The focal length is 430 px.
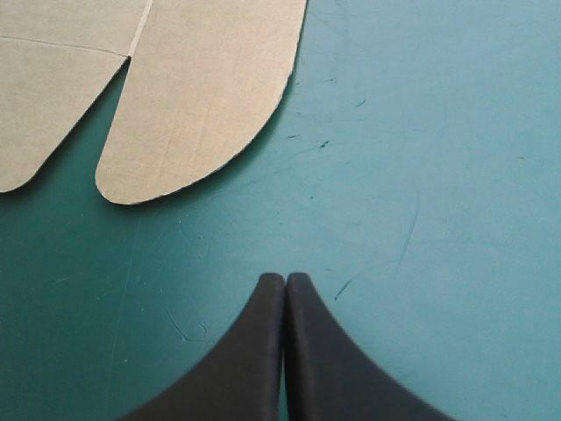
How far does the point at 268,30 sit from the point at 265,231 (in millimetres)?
124

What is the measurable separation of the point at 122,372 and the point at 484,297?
0.165 meters

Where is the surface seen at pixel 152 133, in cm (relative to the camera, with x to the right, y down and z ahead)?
(-7.0, -3.1, 23.8)

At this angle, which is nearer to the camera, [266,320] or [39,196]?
[266,320]

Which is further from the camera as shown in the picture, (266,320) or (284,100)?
(284,100)

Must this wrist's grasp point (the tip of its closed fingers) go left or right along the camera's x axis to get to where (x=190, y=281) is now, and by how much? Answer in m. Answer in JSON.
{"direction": "left", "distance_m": 0.044}

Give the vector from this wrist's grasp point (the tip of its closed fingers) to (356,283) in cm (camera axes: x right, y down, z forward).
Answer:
(3.4, 1.1, 7.8)

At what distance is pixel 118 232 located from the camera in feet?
0.721

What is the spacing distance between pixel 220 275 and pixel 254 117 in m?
0.087

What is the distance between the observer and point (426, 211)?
0.694 feet

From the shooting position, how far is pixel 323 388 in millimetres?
68

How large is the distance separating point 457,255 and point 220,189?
0.391ft

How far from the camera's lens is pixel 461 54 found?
24.5 centimetres

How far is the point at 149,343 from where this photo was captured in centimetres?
19.9

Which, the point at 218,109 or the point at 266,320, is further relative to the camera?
the point at 218,109

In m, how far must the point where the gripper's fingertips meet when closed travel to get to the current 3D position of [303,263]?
0.084

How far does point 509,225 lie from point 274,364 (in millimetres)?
169

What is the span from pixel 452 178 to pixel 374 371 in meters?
0.163

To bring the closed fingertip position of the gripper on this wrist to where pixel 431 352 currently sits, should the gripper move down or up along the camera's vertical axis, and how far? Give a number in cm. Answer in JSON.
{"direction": "down", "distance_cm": 3.8}

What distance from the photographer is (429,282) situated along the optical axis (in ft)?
0.652

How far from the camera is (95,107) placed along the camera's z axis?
24.6 cm

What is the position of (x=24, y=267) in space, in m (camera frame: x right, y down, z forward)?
(-0.126, 0.038, 0.217)

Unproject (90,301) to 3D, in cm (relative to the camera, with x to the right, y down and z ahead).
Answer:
(-9.0, 5.3, 20.8)

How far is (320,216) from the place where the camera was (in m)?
0.214

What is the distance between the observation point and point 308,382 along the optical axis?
0.070 meters
